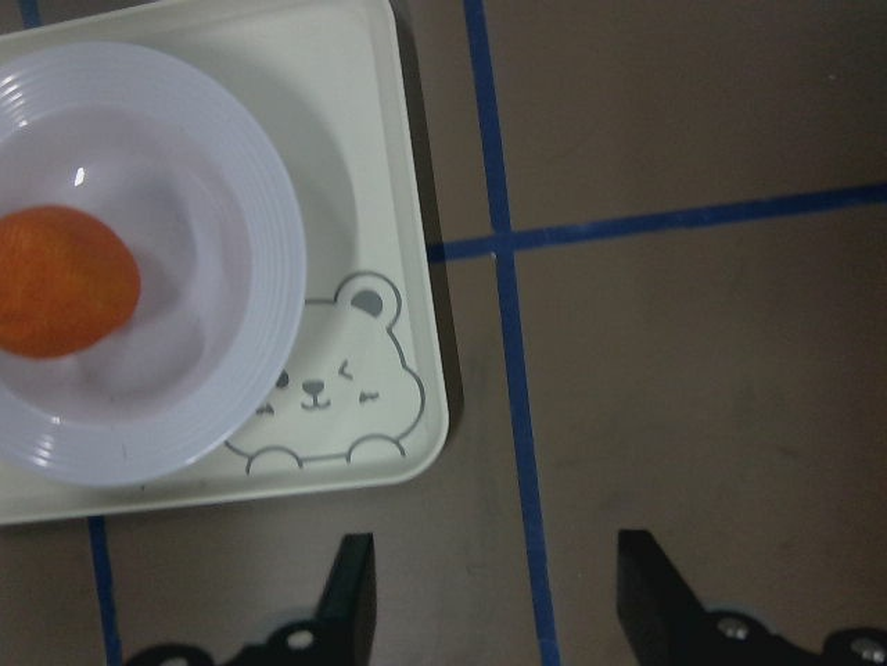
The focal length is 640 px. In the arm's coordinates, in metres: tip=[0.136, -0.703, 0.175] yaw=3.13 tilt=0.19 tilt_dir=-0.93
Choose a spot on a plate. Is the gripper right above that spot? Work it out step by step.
Plate: at (270, 278)
Where the gripper would land: (509, 455)
Offset right in the image ≈ -0.121 m
Offset up in the image ≈ 0.096 m
Image right, in the arm's axes = (cos(yaw), sin(yaw)) = (cos(3.13), sin(3.13)) = (-1.000, 0.012)
Image up, in the arm's axes = (-sin(yaw), cos(yaw)) = (-0.012, -1.000)
Move = offset right × image right + offset up × image up = -0.121 × (-1.000, 0.012) + 0.096 × (-0.012, -1.000) = (0.120, -0.097) m
New position = tip + move = (0.136, -0.703) + (0.120, -0.097) = (0.256, -0.800) m
Distance to move = √(0.120² + (-0.097)²) = 0.154 m
Lined up (within 0.02 m)? 0.154 ≥ 0.02, so no
